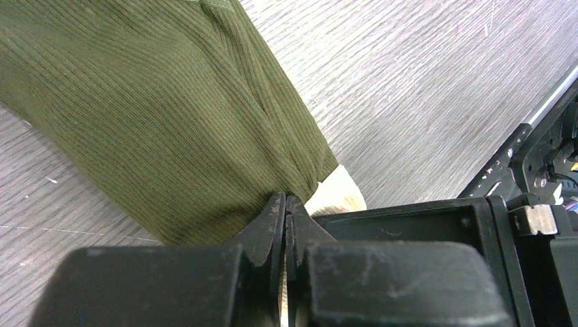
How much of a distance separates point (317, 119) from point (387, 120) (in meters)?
0.053

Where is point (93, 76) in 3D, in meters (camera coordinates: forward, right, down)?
(0.103, -0.069, -0.031)

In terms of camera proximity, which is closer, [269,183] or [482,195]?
[269,183]

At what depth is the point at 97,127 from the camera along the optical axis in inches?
4.20

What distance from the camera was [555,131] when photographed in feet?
0.900

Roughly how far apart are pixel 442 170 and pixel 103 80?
0.715 feet

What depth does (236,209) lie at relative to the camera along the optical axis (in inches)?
5.26

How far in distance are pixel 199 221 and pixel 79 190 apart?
4.8cm

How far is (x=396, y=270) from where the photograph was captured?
0.107 ft

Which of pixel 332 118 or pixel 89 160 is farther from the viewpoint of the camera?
pixel 332 118

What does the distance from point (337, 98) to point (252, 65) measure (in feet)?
0.185

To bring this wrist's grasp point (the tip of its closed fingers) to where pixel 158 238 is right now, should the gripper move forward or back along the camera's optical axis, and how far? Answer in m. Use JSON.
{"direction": "back", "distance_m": 0.024}

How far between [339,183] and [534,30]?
9.63 inches

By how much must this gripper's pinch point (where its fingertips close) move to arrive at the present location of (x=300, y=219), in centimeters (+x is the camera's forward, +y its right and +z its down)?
(-4.5, 0.7, 0.1)

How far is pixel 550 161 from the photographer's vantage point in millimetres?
278

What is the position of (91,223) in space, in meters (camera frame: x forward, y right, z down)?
(0.118, -0.080, 0.023)

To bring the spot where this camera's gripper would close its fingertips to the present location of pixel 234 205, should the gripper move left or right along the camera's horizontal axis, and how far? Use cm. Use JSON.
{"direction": "left", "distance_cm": 2.2}

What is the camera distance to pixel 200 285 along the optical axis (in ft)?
0.103

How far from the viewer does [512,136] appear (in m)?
0.263

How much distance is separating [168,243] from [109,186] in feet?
0.112

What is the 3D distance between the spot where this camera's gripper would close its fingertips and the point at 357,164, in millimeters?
57

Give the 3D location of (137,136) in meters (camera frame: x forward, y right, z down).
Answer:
(0.112, -0.058, -0.011)

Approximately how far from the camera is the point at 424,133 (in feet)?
0.671

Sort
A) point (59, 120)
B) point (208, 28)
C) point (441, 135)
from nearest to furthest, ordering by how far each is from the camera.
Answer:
point (59, 120), point (208, 28), point (441, 135)

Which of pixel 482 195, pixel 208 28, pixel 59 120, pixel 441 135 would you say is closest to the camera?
pixel 59 120

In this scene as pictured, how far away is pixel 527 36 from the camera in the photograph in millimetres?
249
